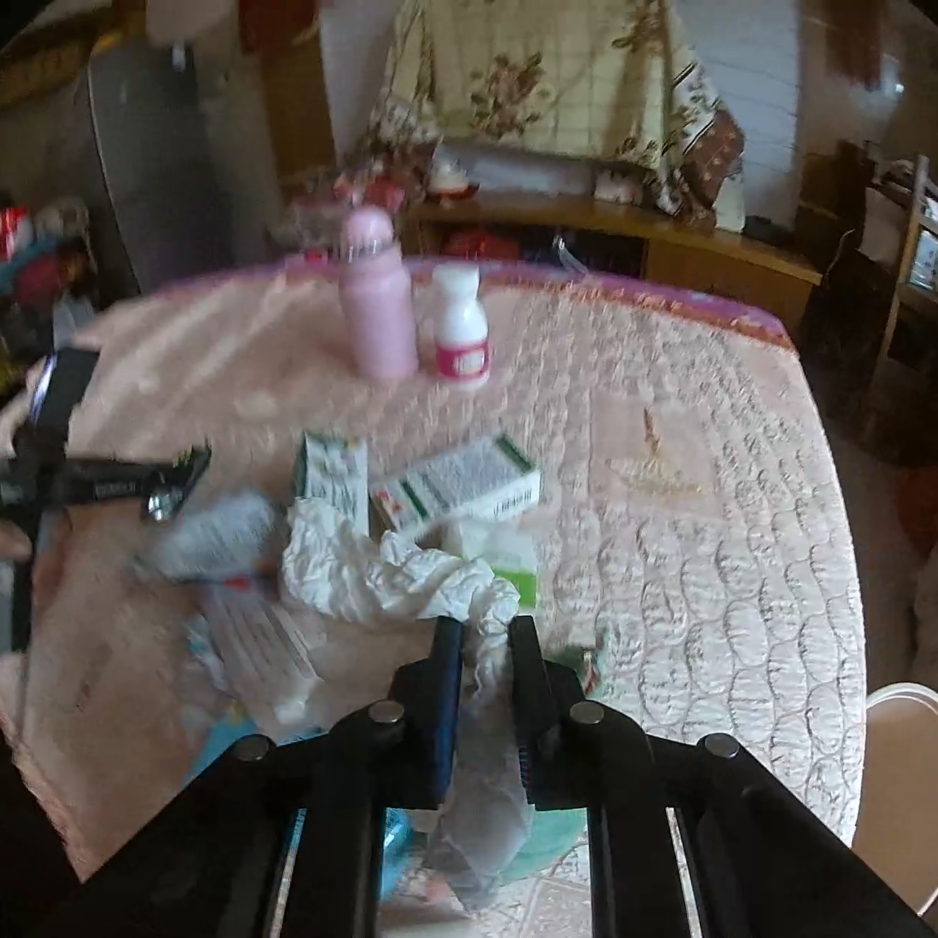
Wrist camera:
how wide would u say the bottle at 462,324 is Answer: I'd say 4.6 cm.
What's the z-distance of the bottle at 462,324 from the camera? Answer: I'd estimate 35.6 cm.
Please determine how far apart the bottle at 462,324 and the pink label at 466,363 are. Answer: Roughly 3.7 cm in a straight line.
